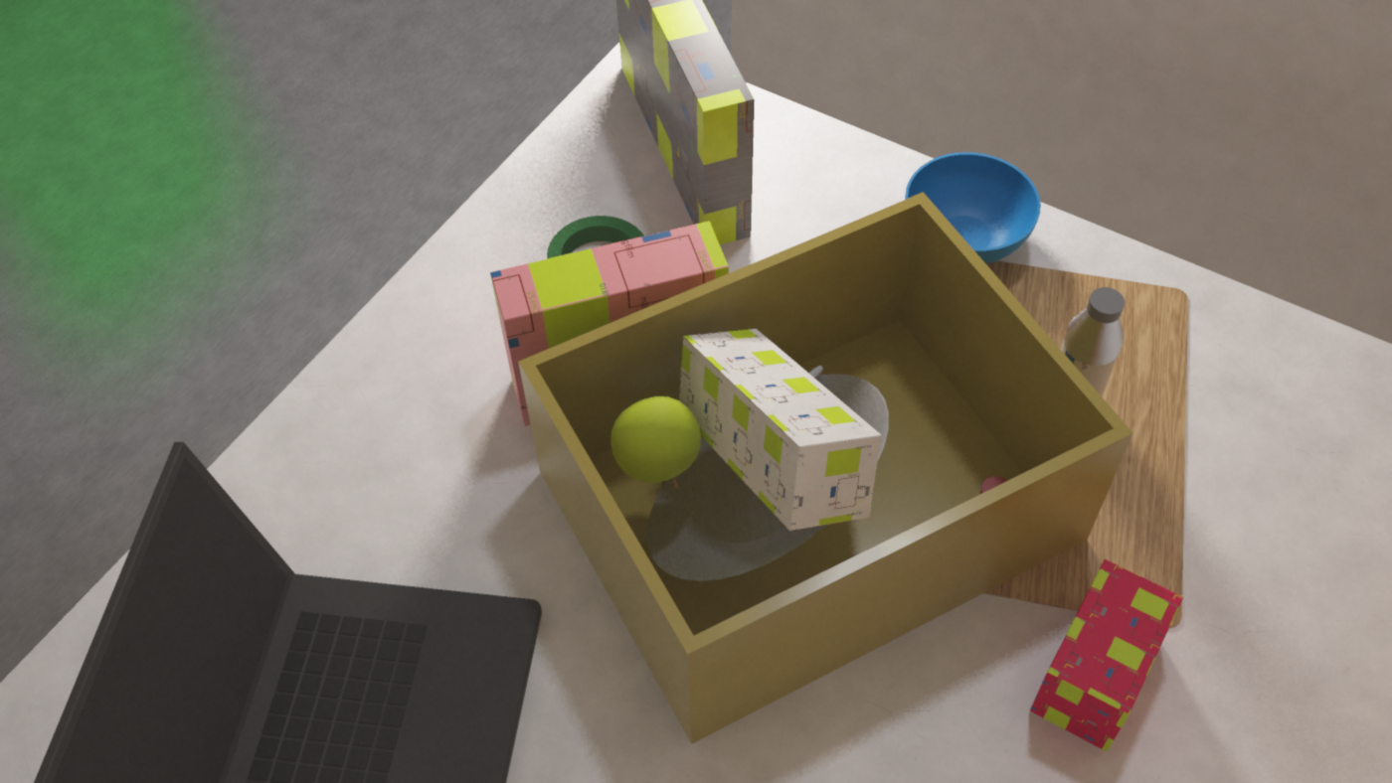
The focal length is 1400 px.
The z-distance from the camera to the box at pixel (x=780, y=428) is 1.04 m.
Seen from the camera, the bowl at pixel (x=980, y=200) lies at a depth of 1.47 m.
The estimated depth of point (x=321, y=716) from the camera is 1.15 m.
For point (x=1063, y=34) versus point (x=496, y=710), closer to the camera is point (x=496, y=710).
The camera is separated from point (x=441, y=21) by 3.11 m.
